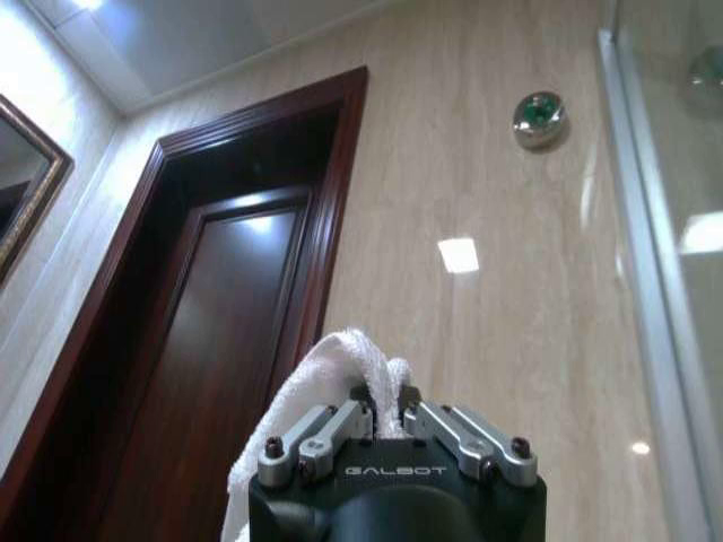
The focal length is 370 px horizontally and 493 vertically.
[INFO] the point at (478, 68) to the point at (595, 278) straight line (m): 0.456
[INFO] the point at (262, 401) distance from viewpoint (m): 0.812
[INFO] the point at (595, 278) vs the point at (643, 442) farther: point at (595, 278)
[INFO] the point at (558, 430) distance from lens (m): 0.478
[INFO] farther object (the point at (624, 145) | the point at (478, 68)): point at (478, 68)
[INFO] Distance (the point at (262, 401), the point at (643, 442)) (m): 0.678
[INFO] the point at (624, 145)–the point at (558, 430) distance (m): 0.354
